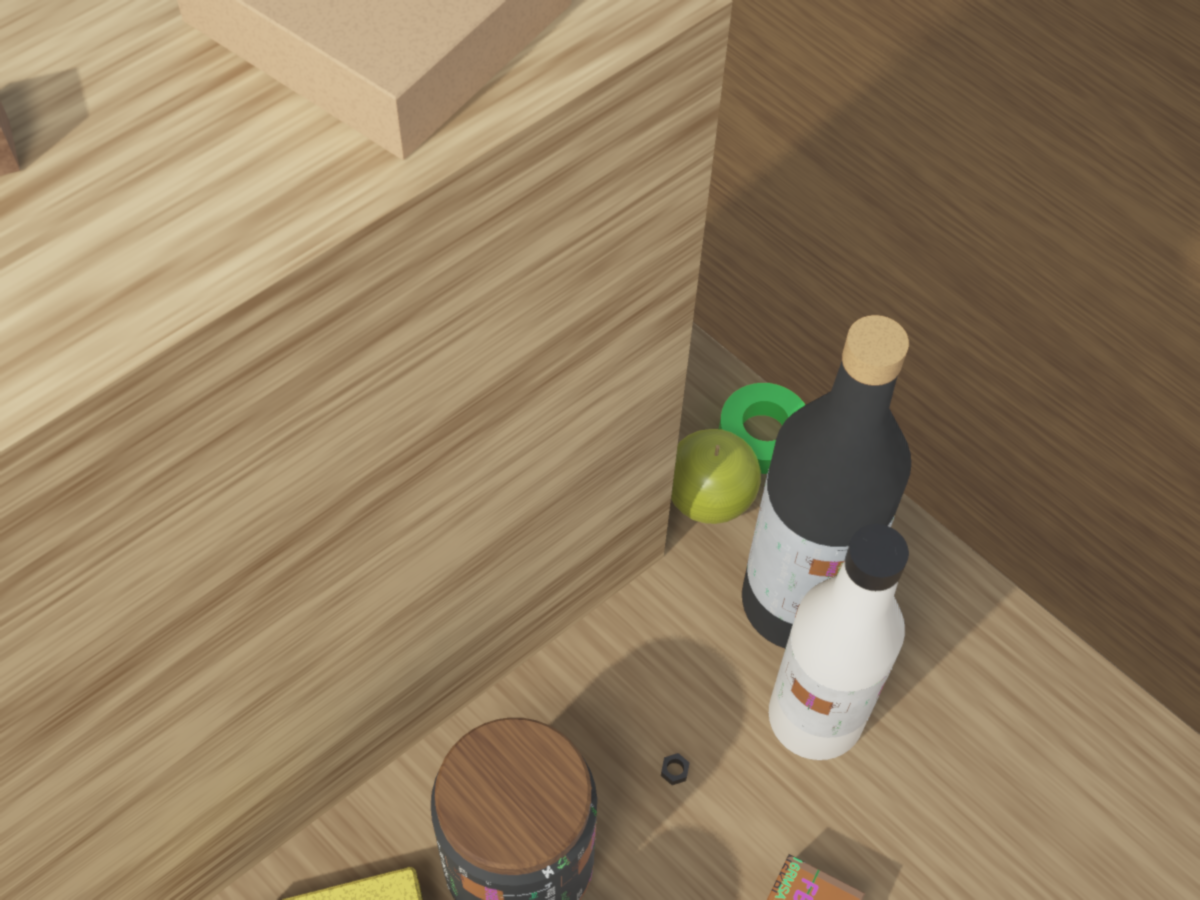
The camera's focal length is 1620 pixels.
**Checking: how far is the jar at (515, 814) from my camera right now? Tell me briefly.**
That's 84.6 centimeters.

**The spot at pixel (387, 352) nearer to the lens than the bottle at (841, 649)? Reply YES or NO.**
YES

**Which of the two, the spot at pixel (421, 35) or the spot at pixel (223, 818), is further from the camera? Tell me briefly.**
Probably the spot at pixel (223, 818).

